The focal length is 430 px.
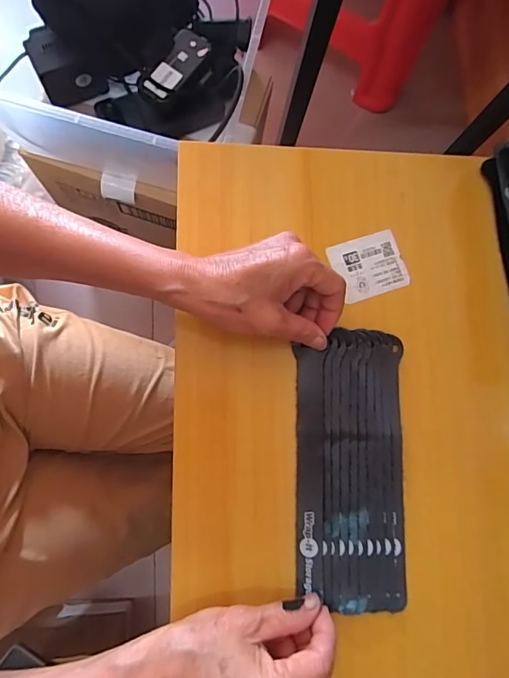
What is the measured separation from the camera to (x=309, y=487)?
314 millimetres

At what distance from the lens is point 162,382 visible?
1.440ft

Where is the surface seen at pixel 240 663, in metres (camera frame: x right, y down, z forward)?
(-0.008, 0.186, 0.246)

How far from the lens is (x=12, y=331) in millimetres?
402

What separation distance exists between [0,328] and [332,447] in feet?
1.023

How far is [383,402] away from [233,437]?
116mm

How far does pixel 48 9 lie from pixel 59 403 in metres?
0.432

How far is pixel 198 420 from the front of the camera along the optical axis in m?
0.314

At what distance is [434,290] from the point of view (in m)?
0.356

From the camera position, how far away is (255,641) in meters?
0.265

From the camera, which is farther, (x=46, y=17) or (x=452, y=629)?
(x=46, y=17)

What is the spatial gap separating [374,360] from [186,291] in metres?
0.153

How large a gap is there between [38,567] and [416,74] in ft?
3.834

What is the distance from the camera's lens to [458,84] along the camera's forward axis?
0.966 meters

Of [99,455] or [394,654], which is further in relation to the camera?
[99,455]

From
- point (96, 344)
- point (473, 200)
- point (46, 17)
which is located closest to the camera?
point (473, 200)

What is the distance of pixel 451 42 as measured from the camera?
0.934m

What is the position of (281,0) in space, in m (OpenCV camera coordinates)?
(0.053, -0.652, 0.829)

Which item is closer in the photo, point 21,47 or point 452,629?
point 452,629

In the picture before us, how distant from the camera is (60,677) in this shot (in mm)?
260

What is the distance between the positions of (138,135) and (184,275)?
229 mm

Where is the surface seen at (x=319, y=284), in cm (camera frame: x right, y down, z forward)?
(4.4, -3.7, 29.3)

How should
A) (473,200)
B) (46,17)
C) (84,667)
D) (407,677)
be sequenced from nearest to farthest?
(84,667) < (407,677) < (473,200) < (46,17)
